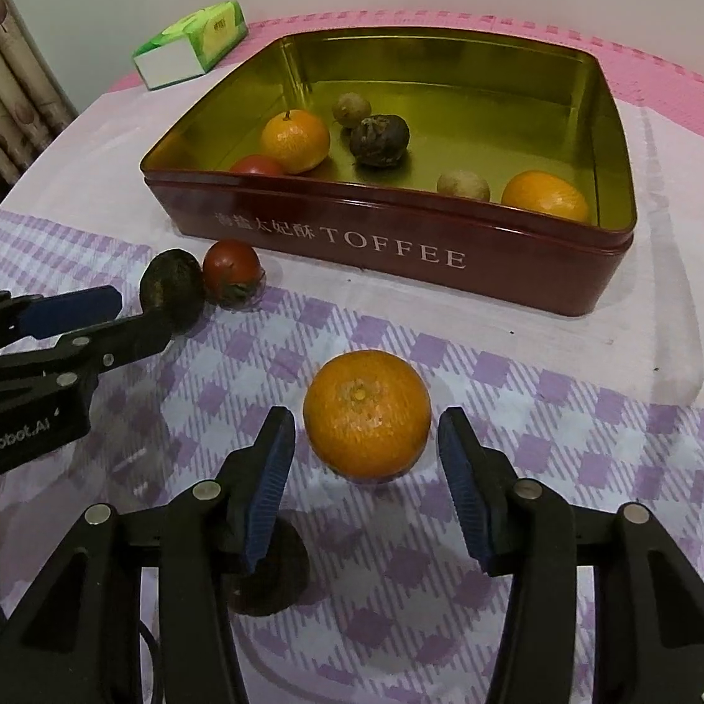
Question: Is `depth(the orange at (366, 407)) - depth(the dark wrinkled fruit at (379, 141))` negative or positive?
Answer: Negative.

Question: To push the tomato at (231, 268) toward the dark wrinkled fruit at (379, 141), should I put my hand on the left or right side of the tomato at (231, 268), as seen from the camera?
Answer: Left.

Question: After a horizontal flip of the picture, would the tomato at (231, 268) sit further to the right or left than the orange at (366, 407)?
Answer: Right.

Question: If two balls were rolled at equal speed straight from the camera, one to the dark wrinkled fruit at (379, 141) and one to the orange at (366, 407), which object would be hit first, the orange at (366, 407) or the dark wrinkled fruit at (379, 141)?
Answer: The orange.

